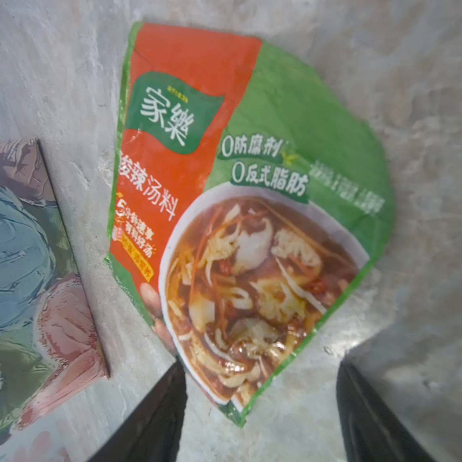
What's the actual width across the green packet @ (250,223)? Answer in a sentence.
The width of the green packet @ (250,223) is 12.1 cm.
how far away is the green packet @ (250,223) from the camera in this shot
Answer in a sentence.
Along the camera's viewing axis, the green packet @ (250,223) is 9.1 cm out.
